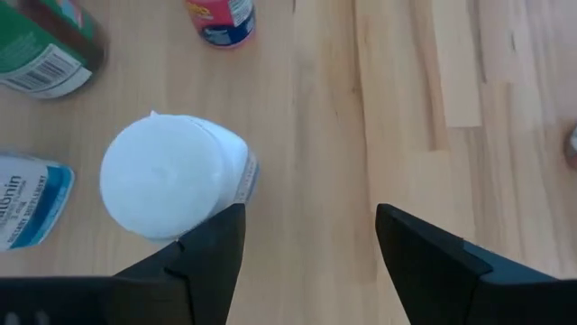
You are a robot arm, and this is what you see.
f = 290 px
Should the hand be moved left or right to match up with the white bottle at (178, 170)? left
